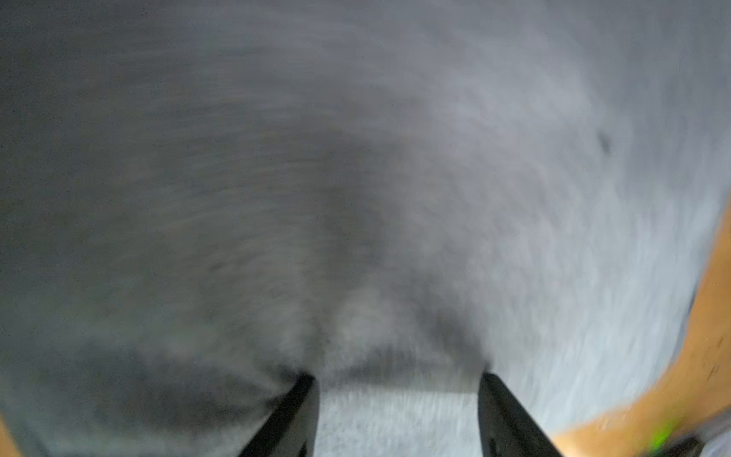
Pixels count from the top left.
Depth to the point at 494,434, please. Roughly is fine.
roughly 7 centimetres
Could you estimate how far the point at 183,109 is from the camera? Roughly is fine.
roughly 7 centimetres
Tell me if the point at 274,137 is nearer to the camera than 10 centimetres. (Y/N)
Y
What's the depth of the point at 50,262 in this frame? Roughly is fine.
roughly 7 centimetres
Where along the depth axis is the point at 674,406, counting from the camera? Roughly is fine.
roughly 29 centimetres
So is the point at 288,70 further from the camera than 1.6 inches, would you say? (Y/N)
Y
